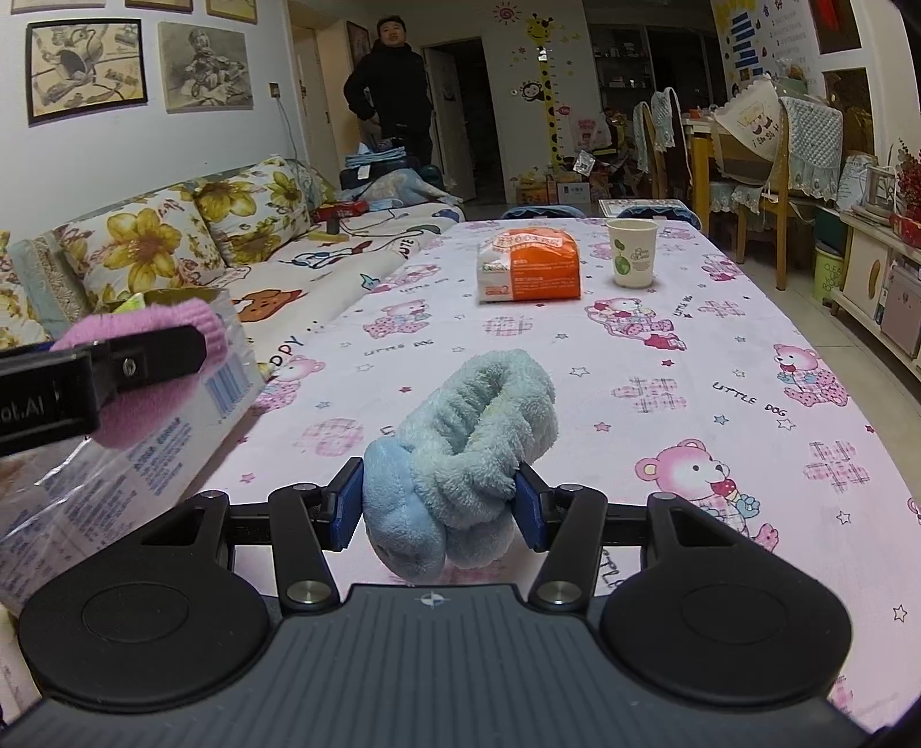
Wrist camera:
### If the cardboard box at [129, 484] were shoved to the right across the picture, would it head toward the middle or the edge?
the middle

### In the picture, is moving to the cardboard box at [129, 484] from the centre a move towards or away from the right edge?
away from

